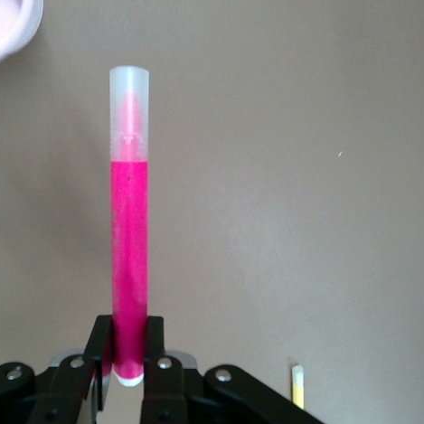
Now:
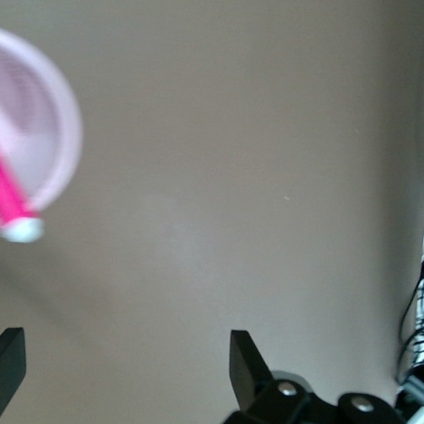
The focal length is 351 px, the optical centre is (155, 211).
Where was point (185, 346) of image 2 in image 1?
[199, 301]
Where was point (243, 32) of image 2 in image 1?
out of view
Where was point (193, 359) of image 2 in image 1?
[207, 319]
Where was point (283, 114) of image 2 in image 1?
[335, 42]
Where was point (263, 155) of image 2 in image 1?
[305, 90]
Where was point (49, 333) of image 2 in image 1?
[50, 243]
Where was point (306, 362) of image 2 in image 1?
[356, 369]
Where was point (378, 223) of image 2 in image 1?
out of view
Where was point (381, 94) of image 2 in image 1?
out of view
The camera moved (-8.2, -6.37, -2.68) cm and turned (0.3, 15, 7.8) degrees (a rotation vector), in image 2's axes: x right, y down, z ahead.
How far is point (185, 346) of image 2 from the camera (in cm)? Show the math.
Match in image 1: (199, 301)
Lens distortion: small
Corrected for the turn = (199, 301) rotated by (-0.3, -15, -7.8) degrees = (119, 302)
Shift in x = 119 − 185 = -66 px
Pixels from centre = 119 − 155 = -36 px
Depth = (focal length × move right − pixels from centre × move ahead) ÷ shift = (351 × (-8.2) − (-36) × (-2.68)) ÷ (-66) = (-2878.2 − 96.48) ÷ (-66) = -2974.68 ÷ (-66) = 45.1 cm
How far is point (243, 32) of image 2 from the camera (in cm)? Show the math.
Match in image 1: out of view, so can't triangulate
Depth ≈ 31.0 cm
